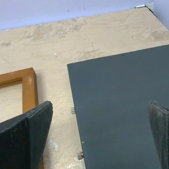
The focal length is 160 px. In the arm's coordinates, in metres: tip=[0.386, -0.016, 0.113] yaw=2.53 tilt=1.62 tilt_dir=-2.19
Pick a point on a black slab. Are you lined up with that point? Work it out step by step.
Black slab: pixel (98, 115)
Spot straight below the gripper: (103, 134)
Gap right in the picture ≈ -0.005 m
Gap up in the picture ≈ 0.027 m
Picture right, in the arm's axes = (cos(yaw), sin(yaw)) = (cos(2.53), sin(2.53)) = (-0.819, 0.574)
Picture up, in the arm's axes = (-sin(yaw), cos(yaw)) = (-0.574, -0.819)
Move = gap right * picture right + gap up * picture up = -0.005 * (-0.819, 0.574) + 0.027 * (-0.574, -0.819) = (-0.011, -0.025) m
New position = tip + move = (0.386, -0.016) + (-0.011, -0.025) = (0.375, -0.041) m
Distance to move = sqrt((-0.011)^2 + (-0.025)^2) = 0.027 m
Lined up (within 0.02 m)? 0.027 >= 0.02, so no
